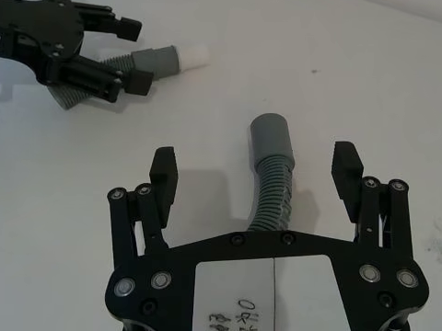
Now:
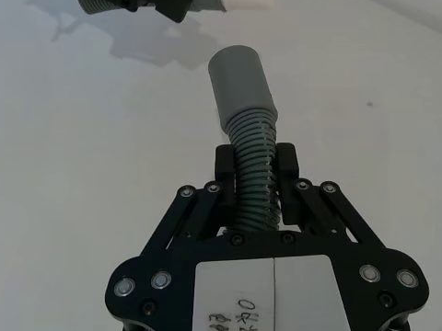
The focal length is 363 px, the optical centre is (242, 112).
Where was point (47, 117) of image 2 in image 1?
out of view
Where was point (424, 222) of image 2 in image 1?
[384, 163]
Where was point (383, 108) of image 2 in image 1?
[325, 73]
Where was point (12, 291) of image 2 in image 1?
out of view
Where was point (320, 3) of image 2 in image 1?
out of view
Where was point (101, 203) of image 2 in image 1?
[88, 225]
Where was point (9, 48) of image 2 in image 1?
out of view
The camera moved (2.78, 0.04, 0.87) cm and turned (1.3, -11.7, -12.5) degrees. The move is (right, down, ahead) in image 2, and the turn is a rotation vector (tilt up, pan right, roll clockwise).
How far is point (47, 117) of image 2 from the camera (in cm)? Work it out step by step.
Same point in image 1: out of view, so can't triangulate
Estimated depth ≈ 27.5 cm
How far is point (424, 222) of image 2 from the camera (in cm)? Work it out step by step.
Same point in image 1: (384, 163)
Lens distortion: small
Without the rotation = (384, 163) rotated by (-1.3, 11.7, 12.5) degrees = (461, 219)
Disparity in x = 461 - 424 = 37 px
Pixels from centre = 461 - 242 = 219 px
Depth = (focal length · move right - pixels from centre · move ahead) / disparity = (363 · 2.78 - 219 · 0.87) / 37 = (1009.14 - 190.53) / 37 = 818.61 / 37 = 22.1 cm
